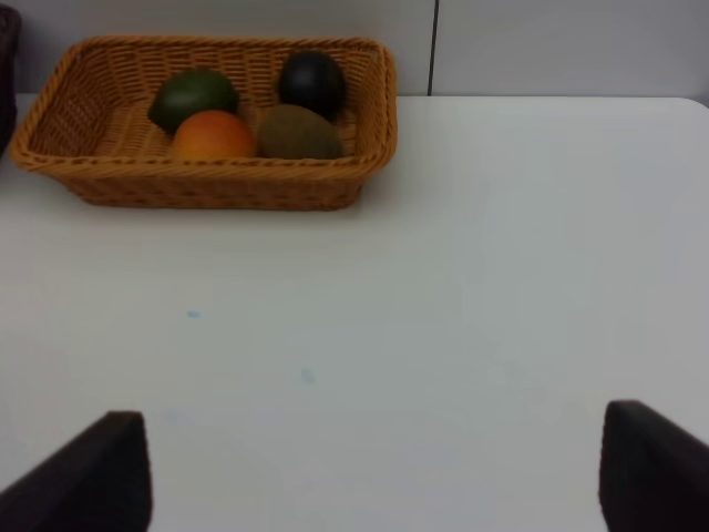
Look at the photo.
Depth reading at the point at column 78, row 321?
approx. 431mm

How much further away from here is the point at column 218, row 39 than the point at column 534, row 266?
approx. 99mm

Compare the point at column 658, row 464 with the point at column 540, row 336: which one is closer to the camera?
the point at column 658, row 464

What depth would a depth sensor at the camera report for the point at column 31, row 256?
approx. 474mm

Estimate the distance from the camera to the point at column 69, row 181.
approx. 467mm

